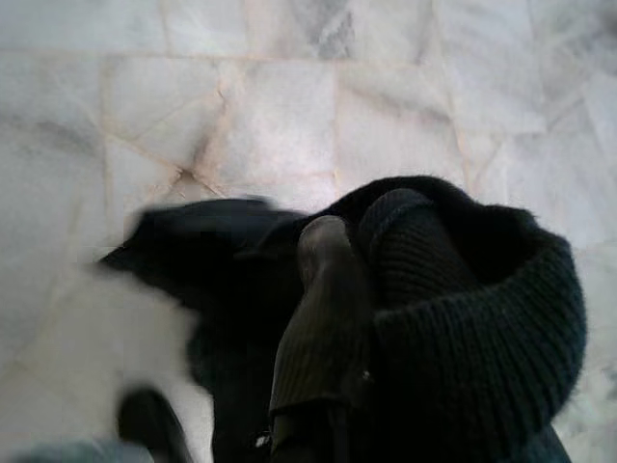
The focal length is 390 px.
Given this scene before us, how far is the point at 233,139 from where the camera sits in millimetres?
681

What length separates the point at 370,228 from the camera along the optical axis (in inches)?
3.14

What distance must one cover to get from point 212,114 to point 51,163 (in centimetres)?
26.1

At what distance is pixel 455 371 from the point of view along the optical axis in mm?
69

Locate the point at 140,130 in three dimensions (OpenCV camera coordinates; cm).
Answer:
(-27.8, -16.2, 63.8)

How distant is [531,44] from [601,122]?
0.26 m

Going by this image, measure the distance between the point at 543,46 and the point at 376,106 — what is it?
0.51 metres

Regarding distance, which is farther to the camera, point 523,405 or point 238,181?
point 238,181

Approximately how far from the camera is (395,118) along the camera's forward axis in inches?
31.17

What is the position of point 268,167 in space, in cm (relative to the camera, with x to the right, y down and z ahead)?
(-7.2, -11.0, 69.0)

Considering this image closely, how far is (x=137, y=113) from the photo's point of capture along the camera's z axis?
2.107 feet

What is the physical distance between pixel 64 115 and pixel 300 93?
1.305ft

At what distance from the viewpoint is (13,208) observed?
56.7cm

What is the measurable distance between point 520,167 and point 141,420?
881 millimetres

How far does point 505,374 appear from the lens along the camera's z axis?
2.64 inches

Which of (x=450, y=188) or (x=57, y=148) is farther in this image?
(x=57, y=148)

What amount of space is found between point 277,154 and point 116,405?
46.7 centimetres

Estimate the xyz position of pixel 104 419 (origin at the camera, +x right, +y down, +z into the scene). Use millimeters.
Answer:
(-292, 270, 553)

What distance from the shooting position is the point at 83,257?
580 millimetres

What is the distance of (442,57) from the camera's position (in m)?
0.86

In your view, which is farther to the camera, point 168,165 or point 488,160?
point 488,160

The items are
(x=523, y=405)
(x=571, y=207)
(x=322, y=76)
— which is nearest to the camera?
(x=523, y=405)

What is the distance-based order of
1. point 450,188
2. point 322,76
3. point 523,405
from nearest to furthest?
point 523,405 < point 450,188 < point 322,76
